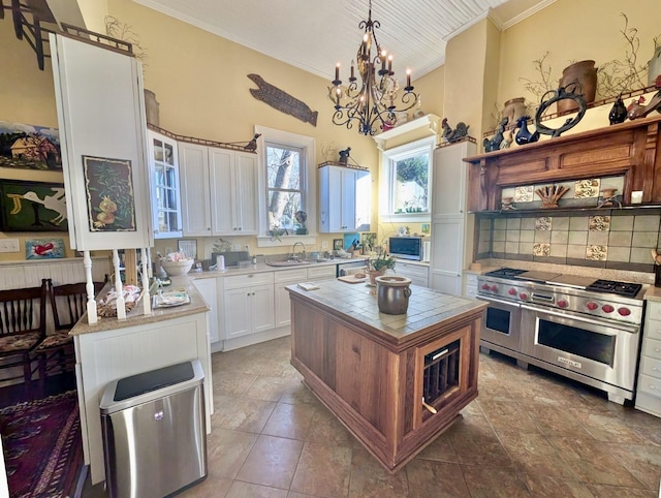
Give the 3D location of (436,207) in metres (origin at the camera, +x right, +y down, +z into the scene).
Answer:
(1.38, -0.54, 3.51)

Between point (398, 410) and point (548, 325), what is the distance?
1.95 metres

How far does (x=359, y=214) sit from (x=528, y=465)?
12.0 ft

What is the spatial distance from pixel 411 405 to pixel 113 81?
2.48 metres

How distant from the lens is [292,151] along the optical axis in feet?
13.6

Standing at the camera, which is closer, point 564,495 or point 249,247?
point 564,495

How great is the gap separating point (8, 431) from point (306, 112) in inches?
175

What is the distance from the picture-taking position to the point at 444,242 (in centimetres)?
341

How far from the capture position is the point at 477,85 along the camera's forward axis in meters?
3.15

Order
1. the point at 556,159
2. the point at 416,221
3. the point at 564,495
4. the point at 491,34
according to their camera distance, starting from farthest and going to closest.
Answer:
the point at 416,221 > the point at 491,34 > the point at 556,159 > the point at 564,495

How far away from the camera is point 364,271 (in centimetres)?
272

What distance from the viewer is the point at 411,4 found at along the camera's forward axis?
288 cm

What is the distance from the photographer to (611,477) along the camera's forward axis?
1553 mm

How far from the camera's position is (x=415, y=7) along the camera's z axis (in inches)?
115

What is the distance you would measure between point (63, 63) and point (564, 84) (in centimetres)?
396

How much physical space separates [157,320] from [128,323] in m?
0.14

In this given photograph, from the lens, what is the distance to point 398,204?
4801 mm

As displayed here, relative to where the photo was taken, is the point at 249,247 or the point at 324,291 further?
the point at 249,247

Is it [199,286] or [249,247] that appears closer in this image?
[199,286]

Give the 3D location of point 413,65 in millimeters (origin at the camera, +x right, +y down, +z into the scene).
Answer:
(1231, -2715, 3996)

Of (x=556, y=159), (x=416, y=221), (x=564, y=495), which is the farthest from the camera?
(x=416, y=221)

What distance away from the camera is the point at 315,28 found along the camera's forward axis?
3221 millimetres

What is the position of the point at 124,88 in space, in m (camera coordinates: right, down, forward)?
(-1.17, -0.91, 1.53)
